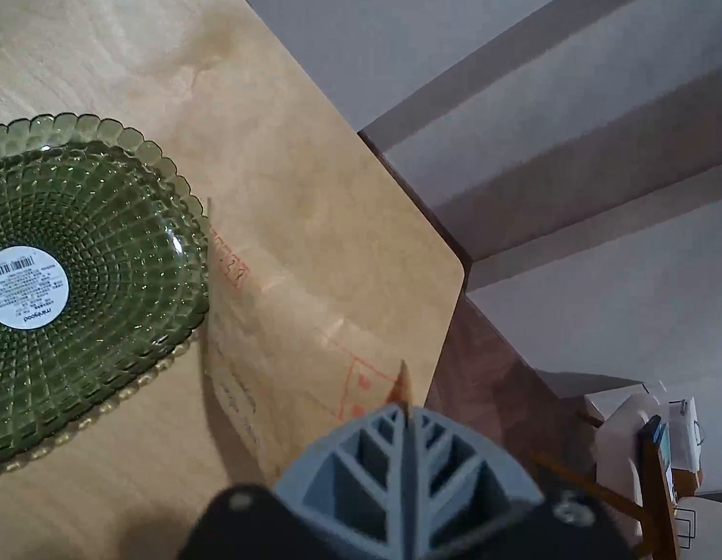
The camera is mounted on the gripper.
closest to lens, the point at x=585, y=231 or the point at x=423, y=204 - The point at x=585, y=231
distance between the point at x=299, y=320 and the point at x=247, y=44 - 13.2 in
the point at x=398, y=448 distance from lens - 3.9 in
